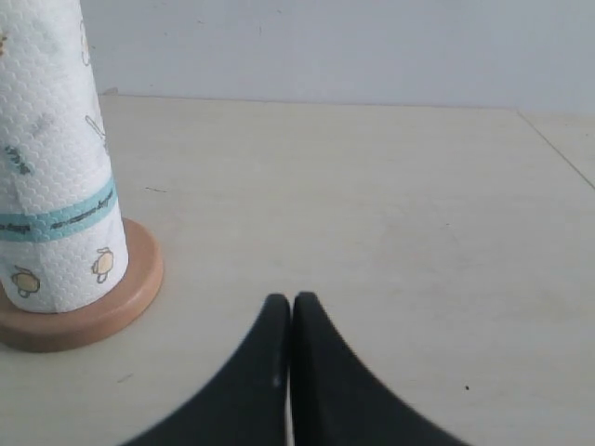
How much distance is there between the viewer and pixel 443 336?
0.327m

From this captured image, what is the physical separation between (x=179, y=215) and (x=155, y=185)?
2.39 inches

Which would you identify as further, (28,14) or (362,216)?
(362,216)

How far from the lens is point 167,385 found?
0.287 meters

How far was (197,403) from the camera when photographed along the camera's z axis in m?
0.069

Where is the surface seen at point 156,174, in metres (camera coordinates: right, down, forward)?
(-0.148, -0.031, 0.489)

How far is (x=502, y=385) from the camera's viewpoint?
297 mm

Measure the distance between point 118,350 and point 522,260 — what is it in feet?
1.087

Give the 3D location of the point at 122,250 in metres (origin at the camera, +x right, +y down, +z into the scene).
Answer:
(-0.122, 0.033, 0.323)

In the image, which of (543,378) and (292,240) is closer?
(543,378)

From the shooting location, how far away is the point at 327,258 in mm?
389

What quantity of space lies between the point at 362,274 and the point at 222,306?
11.5 centimetres

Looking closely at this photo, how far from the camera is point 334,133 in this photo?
590 millimetres

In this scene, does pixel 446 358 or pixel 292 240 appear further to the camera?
pixel 292 240

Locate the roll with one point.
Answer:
(52, 166)

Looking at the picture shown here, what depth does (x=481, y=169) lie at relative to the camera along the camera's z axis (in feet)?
1.740

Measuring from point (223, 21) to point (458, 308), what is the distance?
18.04 inches

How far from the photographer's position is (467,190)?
19.24 inches
